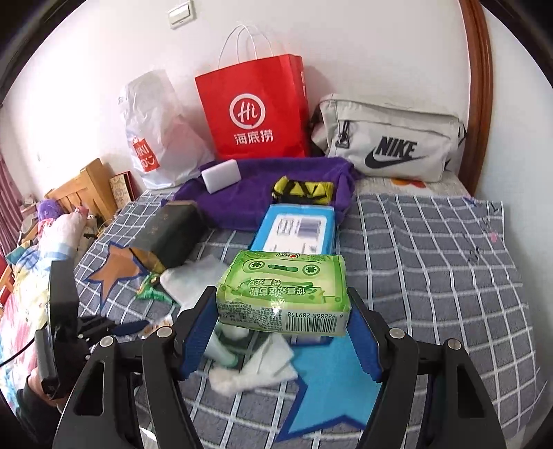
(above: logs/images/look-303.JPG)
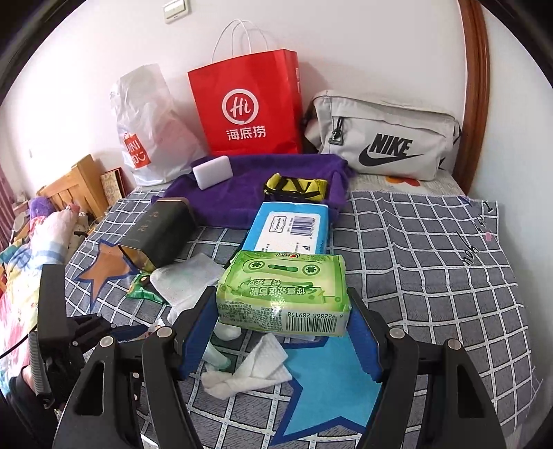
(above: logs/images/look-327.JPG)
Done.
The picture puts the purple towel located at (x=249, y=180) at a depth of 44.4 cm.
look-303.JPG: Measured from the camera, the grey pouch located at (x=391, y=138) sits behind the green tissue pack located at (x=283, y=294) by 25.5 cm.
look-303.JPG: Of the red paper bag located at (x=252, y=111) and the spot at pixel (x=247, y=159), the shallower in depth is the red paper bag located at (x=252, y=111).
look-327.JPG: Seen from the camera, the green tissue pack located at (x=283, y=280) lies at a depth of 11.4 cm.
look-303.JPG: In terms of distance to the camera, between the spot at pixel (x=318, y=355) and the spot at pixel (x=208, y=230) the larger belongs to the spot at pixel (x=208, y=230).
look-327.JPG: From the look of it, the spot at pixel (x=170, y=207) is 30.6 cm from the camera.
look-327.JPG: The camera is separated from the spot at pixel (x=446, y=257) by 24.1 cm.
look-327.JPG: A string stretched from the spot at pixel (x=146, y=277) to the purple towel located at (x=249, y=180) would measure 28.5 cm.
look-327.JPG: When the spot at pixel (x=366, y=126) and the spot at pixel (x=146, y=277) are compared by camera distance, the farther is the spot at pixel (x=366, y=126).
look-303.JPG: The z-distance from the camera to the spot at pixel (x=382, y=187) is 39.3 cm.
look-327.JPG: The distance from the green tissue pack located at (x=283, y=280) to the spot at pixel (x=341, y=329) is 4.1 cm.
